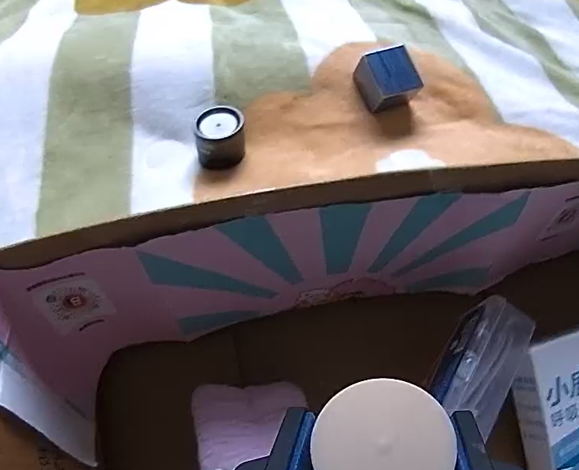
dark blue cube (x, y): (388, 76)
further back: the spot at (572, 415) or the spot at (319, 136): The spot at (319, 136).
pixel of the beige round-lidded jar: (383, 453)
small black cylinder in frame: True.
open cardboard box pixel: (302, 215)
